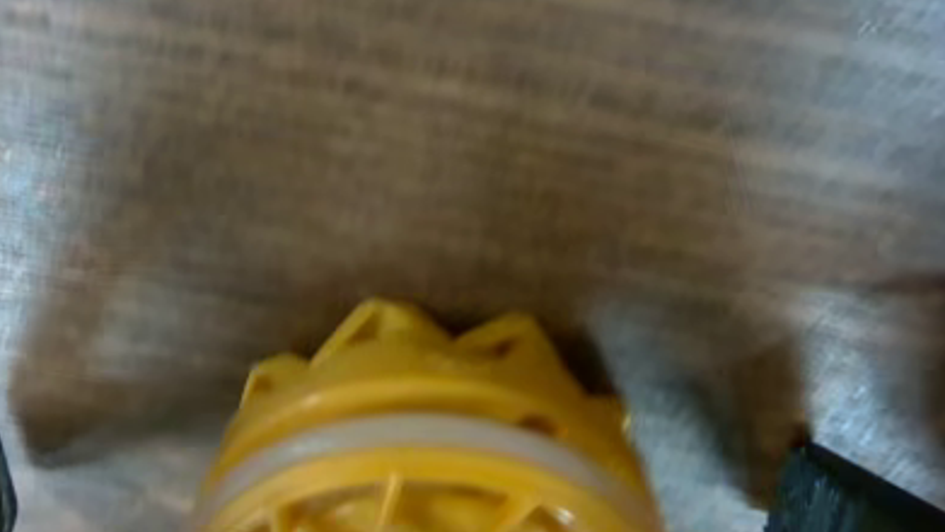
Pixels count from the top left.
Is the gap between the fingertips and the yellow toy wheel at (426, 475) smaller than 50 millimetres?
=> Yep.
